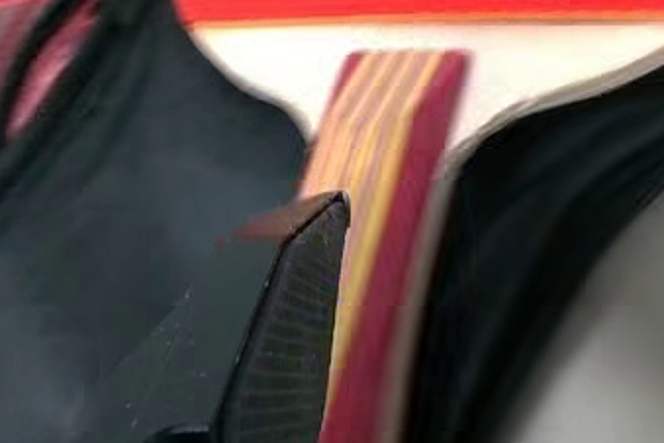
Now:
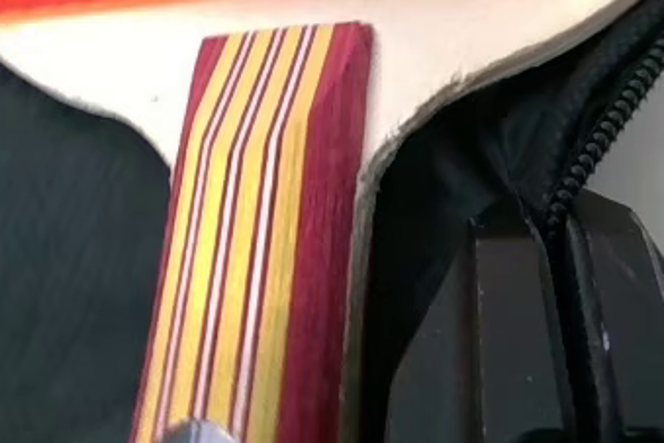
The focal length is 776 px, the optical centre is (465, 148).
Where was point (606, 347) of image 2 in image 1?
on the gripper
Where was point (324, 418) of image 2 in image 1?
on the gripper
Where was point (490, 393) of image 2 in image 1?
on the gripper
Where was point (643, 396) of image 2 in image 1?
on the gripper
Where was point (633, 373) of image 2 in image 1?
on the gripper
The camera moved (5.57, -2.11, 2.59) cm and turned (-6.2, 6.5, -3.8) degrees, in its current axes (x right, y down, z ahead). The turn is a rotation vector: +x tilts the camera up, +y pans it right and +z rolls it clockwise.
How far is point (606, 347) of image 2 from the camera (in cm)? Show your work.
Match in image 1: it moves with the camera, so can't triangulate
Estimated depth ≈ 6.6 cm
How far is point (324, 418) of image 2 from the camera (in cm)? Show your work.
Match in image 1: it moves with the camera, so can't triangulate
Estimated depth ≈ 7.7 cm
